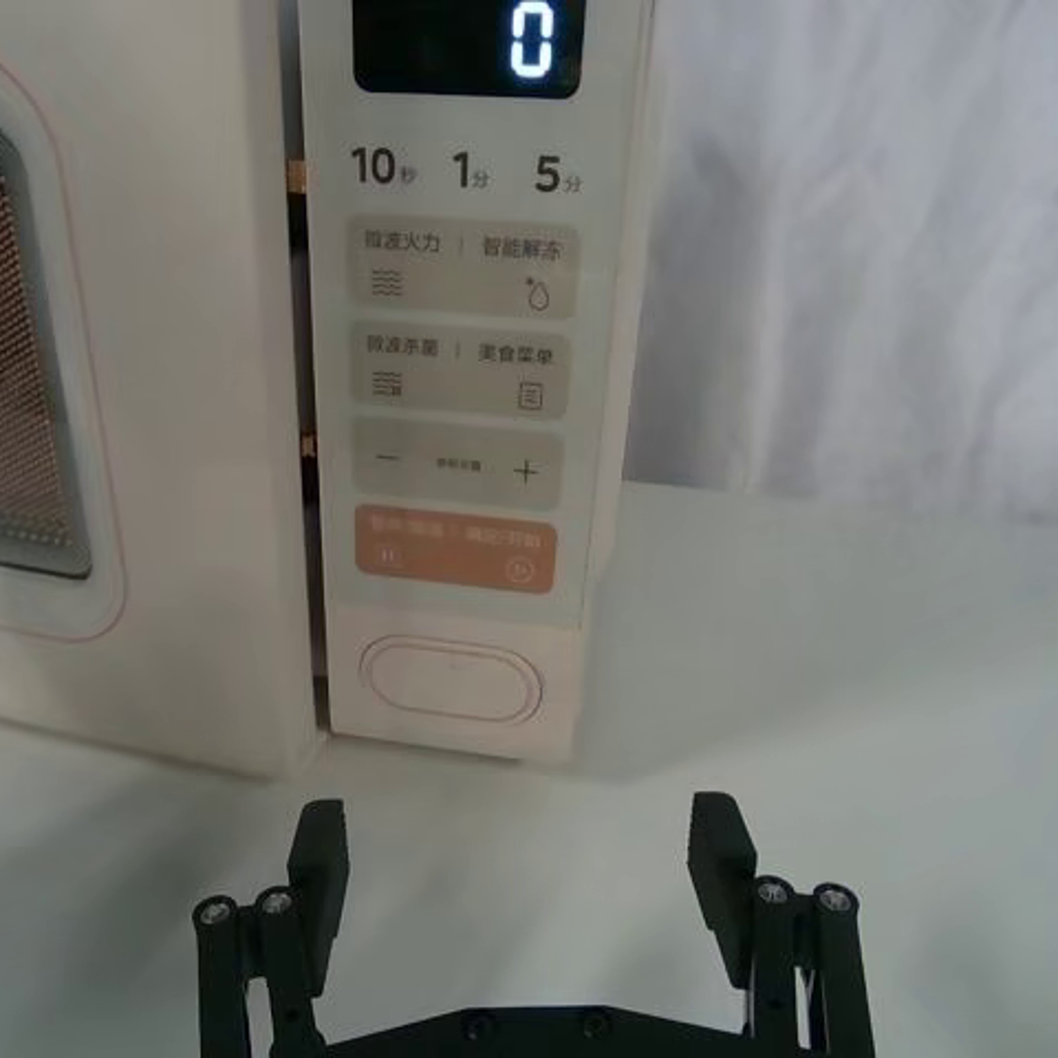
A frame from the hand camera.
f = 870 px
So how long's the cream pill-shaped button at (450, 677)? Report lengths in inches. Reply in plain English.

Along its longest axis, the cream pill-shaped button at (450, 677) measures 2.3 inches.

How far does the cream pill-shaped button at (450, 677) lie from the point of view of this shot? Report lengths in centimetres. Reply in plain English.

In camera coordinates, the cream pill-shaped button at (450, 677) has a depth of 27.3 centimetres.

